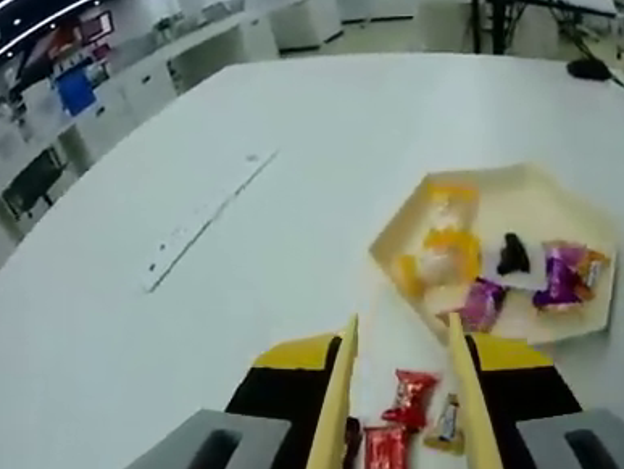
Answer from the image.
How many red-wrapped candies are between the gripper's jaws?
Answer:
Two.
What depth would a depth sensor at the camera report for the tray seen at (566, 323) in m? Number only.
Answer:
0.193
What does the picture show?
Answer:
A gripper is over a white table with some wrapped candies on it and more in a cream-coloured tray, in a room with cabinets behind.
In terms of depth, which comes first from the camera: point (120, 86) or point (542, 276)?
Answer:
point (542, 276)
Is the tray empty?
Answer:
No, it has several wrapped items in it.
